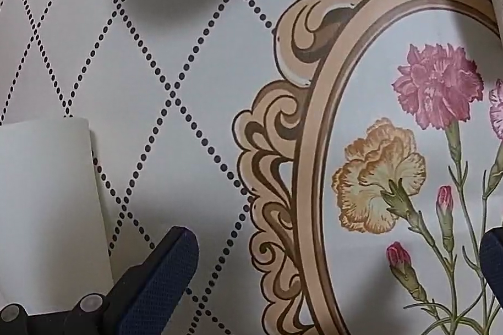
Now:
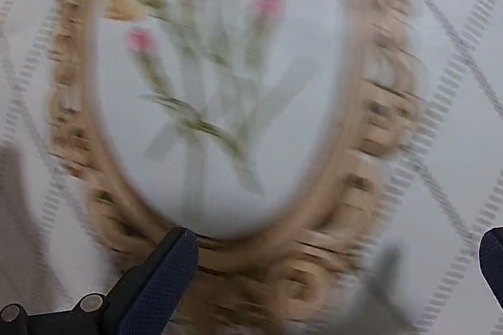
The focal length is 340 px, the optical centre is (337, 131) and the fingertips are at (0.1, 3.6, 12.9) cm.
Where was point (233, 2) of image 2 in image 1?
[480, 208]
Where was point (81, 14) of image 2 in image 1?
[291, 217]
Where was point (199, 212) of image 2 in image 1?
out of view
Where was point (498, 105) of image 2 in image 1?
out of view
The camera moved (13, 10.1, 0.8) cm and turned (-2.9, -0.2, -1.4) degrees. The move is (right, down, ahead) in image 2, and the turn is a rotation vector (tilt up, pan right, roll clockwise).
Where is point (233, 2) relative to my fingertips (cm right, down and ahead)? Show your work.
Match in image 1: (480, 208)
Lens distortion: too large to triangulate
Estimated depth ~ 15.7 cm
Right of the camera ~ -5.2 cm
Down from the camera ~ -6.5 cm
Offset = (right, down, depth) - fingertips = (-5.2, -6.5, 15.7) - (0.1, 3.6, 12.9) = (-5.3, -10.1, 2.8) cm
If I closed now, would that point be between the fingertips? no
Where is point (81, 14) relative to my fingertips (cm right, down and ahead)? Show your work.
Match in image 1: (291, 217)
Lens distortion: too large to triangulate
Estimated depth ~ 14.7 cm
Right of the camera ~ -14.9 cm
Down from the camera ~ -6.8 cm
Offset = (right, down, depth) - fingertips = (-14.9, -6.8, 14.7) - (0.1, 3.6, 12.9) = (-15.0, -10.4, 1.8) cm
If I closed now, would that point be between the fingertips? no
